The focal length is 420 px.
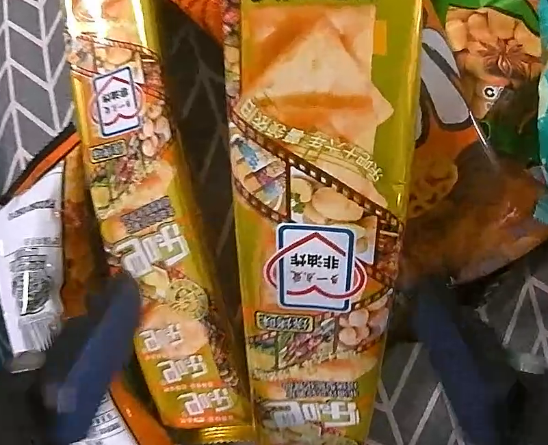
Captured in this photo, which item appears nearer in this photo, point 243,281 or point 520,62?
point 243,281

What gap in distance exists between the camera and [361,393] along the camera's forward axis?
115 mm

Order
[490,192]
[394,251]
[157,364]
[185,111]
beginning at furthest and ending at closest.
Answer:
[185,111] → [157,364] → [490,192] → [394,251]

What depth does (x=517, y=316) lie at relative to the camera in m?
0.173

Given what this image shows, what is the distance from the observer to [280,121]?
84mm

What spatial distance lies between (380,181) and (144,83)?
0.093 meters

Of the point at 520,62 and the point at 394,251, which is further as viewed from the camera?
the point at 520,62

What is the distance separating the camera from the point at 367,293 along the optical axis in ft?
0.325

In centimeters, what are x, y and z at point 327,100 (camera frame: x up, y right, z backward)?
(2.4, 1.1, -8.1)

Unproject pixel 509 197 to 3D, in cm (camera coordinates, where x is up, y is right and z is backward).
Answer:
(0.6, 7.7, -12.3)

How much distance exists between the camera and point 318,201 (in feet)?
0.296

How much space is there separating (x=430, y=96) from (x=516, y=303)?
0.121m

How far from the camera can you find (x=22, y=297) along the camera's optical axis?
140mm

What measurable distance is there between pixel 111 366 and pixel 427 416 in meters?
0.148

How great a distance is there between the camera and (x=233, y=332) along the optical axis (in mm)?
153

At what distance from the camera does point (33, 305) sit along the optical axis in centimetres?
13.9

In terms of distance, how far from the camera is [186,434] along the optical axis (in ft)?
0.533

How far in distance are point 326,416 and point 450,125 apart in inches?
3.72

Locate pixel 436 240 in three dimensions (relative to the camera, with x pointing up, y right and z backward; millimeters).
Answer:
(-7, 52, -131)

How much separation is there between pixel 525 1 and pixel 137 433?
22.1 cm

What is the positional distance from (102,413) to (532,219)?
169mm

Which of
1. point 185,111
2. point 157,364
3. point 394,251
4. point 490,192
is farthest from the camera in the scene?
point 185,111
